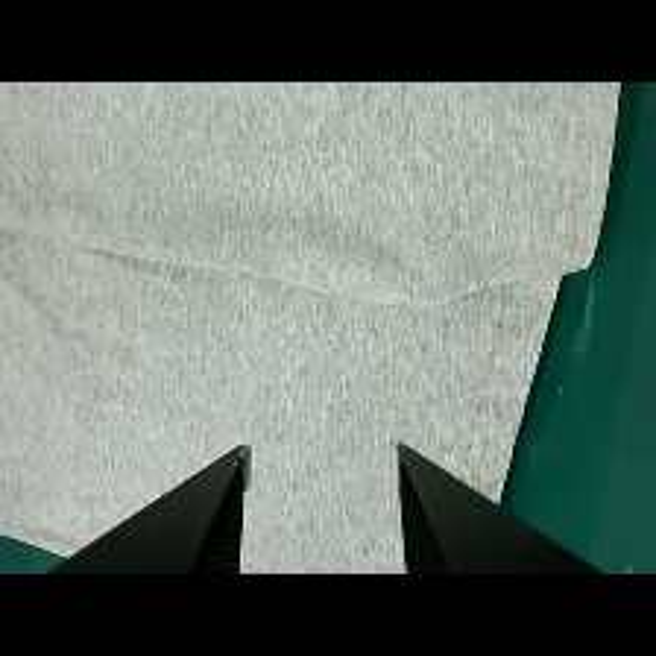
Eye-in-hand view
Which is closer to the camera if you compare the point at (174,139) and the point at (607,241)?
the point at (607,241)
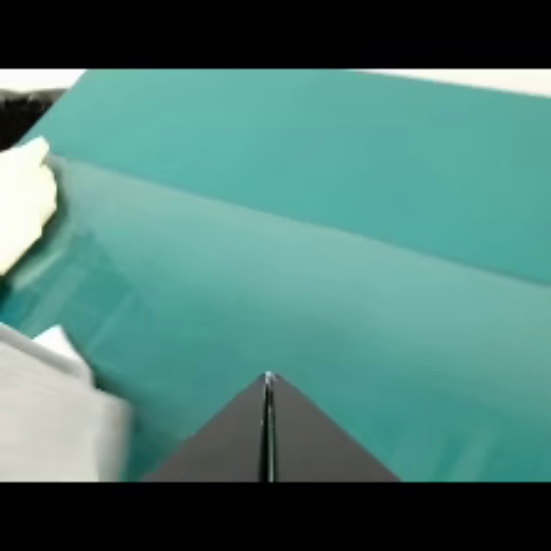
Which is closer to the camera if you compare the point at (446,131) and the point at (493,350)?
the point at (493,350)
